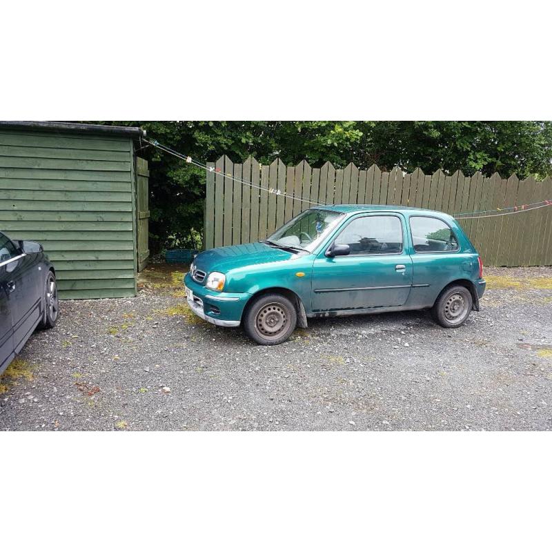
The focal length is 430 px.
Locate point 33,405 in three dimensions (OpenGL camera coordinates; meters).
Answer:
(-2.14, -1.14, -3.82)

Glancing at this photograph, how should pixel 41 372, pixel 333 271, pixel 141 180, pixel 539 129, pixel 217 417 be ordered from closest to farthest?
1. pixel 217 417
2. pixel 41 372
3. pixel 333 271
4. pixel 141 180
5. pixel 539 129

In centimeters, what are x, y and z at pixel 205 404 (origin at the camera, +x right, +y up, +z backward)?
(-64, -117, -393)

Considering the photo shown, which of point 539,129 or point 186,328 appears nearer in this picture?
point 186,328

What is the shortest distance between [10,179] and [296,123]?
269 inches

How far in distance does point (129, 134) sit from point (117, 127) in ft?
0.67

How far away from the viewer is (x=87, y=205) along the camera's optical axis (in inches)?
260

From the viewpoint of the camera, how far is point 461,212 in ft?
33.0

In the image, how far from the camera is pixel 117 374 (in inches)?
176

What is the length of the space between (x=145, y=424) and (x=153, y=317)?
274 cm

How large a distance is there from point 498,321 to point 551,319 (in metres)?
0.95

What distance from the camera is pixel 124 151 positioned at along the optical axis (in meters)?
6.63

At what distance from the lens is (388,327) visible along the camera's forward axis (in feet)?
20.2

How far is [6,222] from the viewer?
20.9 feet

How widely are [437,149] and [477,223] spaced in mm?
3277

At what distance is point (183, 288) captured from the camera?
783 cm

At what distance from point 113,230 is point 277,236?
8.58ft

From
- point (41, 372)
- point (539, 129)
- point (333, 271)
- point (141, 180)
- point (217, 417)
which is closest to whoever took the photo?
point (217, 417)

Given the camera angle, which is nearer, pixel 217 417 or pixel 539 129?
pixel 217 417

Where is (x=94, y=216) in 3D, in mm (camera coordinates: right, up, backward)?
(-2799, 919, -6660)

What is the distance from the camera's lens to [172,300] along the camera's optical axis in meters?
7.02

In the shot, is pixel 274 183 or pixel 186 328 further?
pixel 274 183

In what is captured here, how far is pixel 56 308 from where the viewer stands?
5.87 meters
